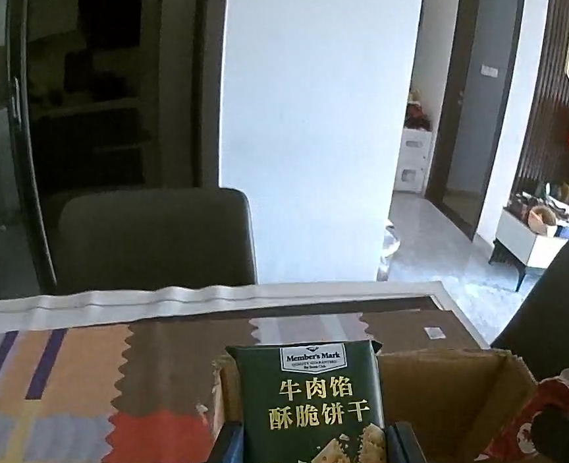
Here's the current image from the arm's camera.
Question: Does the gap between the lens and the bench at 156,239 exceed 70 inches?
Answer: no

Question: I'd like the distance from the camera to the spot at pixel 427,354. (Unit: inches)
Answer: 10.7 inches

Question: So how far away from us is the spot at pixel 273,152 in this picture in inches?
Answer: 51.6 inches

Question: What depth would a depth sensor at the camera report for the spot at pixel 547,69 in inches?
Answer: 75.8 inches

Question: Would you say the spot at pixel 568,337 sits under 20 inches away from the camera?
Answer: no

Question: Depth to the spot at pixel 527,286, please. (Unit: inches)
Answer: 86.5 inches

